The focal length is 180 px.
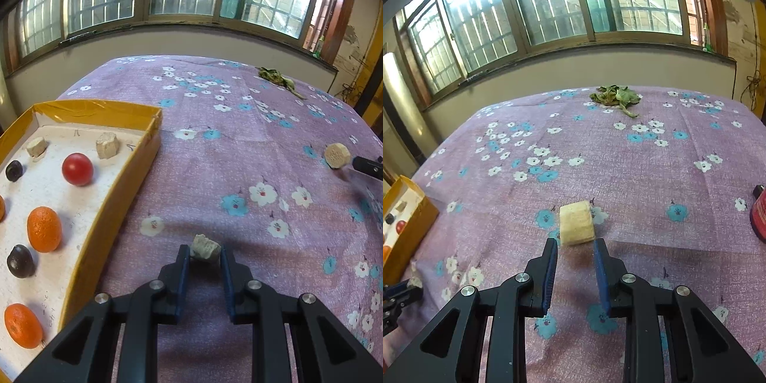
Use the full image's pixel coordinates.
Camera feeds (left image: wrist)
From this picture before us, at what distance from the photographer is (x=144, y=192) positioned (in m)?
0.15

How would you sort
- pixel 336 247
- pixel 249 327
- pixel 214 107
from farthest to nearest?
pixel 214 107
pixel 336 247
pixel 249 327

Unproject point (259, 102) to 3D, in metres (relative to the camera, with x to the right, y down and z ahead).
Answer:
(0.121, -0.164, 0.283)

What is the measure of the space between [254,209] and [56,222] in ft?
0.53

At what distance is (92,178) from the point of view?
156 mm

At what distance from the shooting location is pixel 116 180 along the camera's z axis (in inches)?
4.30

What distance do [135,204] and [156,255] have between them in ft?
0.15

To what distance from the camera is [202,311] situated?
10.1 centimetres

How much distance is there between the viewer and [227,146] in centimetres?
19.4

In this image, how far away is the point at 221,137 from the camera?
202mm

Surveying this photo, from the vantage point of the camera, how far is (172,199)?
0.496ft

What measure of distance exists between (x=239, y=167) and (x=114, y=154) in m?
0.13

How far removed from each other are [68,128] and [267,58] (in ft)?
3.92

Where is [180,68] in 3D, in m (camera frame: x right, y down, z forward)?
(-0.029, -0.286, 0.351)

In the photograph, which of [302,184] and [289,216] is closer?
[289,216]

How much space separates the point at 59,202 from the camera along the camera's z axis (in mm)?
137
